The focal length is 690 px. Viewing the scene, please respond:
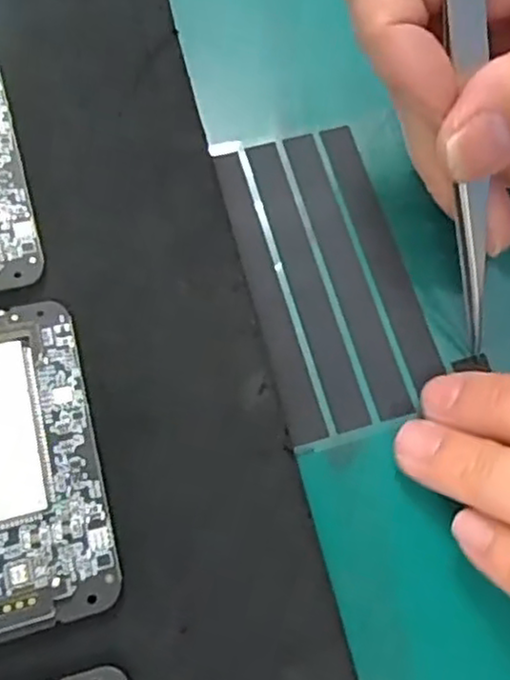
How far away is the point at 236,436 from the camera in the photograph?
17.5 cm

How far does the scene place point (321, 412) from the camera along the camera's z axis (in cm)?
18.8

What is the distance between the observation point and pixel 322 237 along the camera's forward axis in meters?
0.20

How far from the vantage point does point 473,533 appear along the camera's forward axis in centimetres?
16.0

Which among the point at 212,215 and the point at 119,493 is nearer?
the point at 119,493

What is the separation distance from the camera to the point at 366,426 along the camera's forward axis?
0.19 m

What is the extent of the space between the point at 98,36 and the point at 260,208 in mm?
73

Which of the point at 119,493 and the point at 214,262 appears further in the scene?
the point at 214,262

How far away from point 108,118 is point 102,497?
0.11 m

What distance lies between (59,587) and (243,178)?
12.1cm

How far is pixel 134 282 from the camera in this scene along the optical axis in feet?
0.59

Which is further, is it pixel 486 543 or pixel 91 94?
pixel 91 94

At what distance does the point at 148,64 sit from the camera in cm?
20.7

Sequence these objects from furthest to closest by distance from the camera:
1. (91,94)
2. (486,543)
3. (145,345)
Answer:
(91,94), (145,345), (486,543)

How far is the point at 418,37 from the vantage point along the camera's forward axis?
152mm

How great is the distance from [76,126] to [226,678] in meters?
0.15

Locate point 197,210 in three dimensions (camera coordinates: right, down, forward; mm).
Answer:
(-16, -37, 194)

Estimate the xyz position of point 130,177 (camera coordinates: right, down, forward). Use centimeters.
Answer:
(-3.5, -4.6, 19.4)

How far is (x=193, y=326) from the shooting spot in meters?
0.18

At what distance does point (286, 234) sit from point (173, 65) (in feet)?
0.21

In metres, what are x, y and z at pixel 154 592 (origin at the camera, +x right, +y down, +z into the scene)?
(-0.022, 0.056, 0.158)

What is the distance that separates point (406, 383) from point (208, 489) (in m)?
0.06

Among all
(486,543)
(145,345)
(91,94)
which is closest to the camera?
(486,543)
